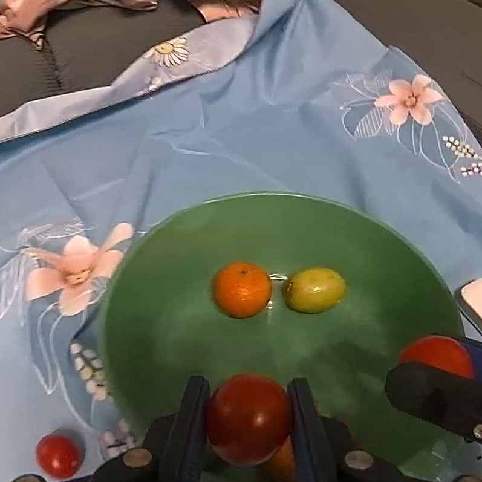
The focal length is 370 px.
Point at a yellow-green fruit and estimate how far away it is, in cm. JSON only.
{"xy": [317, 289], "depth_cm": 26.8}
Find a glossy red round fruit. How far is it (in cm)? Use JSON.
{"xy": [250, 412], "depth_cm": 9.9}
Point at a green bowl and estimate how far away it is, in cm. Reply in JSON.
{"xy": [166, 332], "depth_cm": 25.0}
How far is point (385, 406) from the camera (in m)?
0.230
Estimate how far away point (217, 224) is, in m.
0.260
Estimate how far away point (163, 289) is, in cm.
24.6
